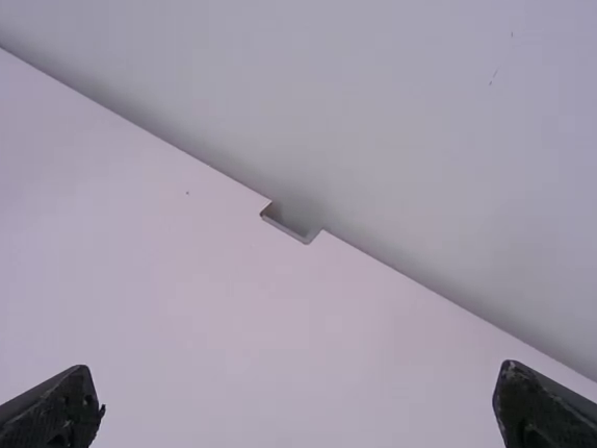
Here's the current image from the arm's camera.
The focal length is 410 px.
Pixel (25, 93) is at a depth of 526mm.
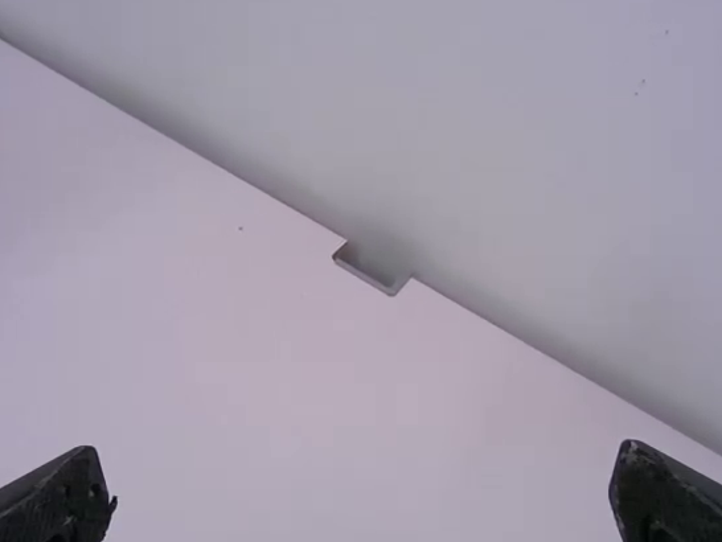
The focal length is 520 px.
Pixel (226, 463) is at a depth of 306mm.
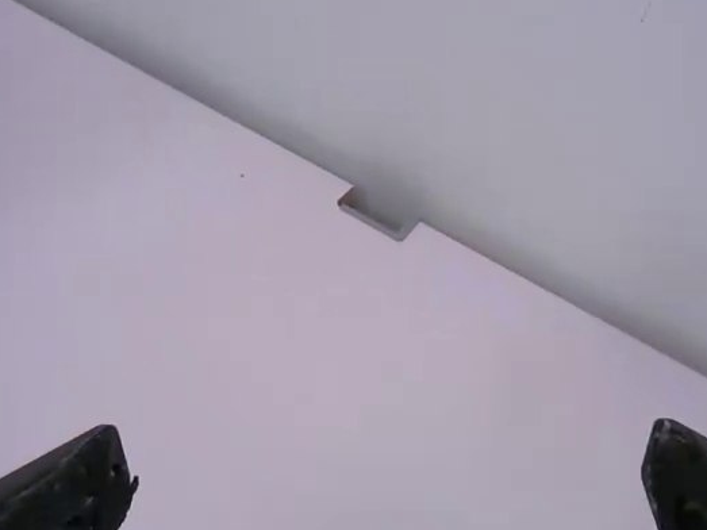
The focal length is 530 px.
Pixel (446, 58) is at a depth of 362mm.
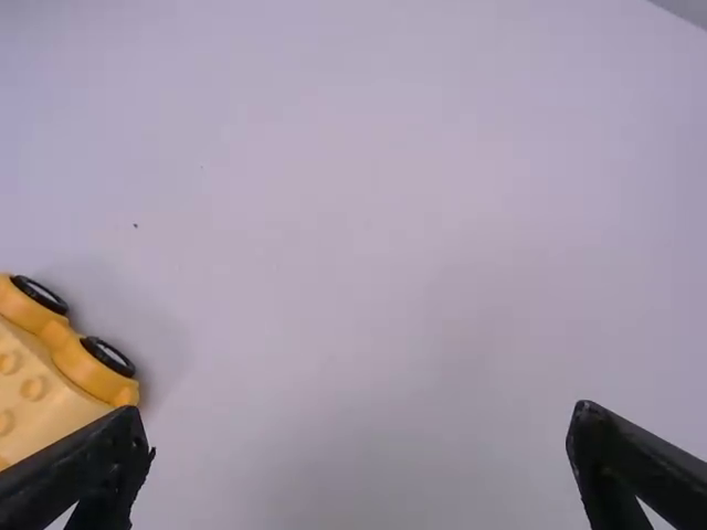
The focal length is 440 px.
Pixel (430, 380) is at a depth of 206mm.
